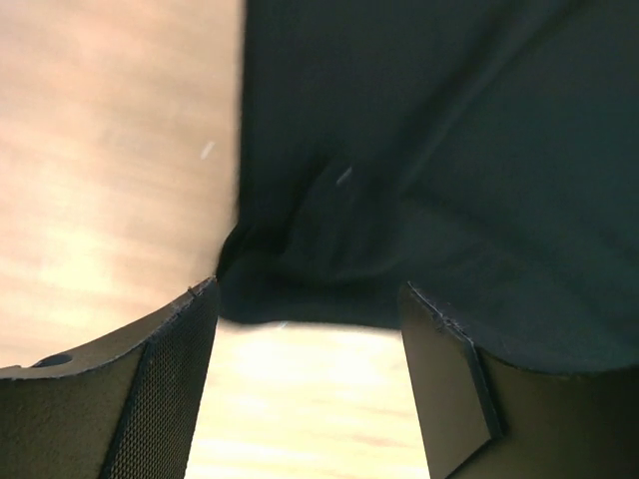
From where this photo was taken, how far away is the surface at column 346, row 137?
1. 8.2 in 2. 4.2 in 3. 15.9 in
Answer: 1.
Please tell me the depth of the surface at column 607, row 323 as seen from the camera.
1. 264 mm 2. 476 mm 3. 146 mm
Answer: 1.
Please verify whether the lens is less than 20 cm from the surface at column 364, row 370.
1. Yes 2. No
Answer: 2.
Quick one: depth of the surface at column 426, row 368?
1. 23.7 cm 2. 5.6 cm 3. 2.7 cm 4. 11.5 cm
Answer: 4.
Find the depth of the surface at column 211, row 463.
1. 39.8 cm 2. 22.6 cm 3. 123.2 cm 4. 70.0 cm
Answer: 2.
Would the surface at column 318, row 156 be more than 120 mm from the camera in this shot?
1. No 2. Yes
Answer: 2.
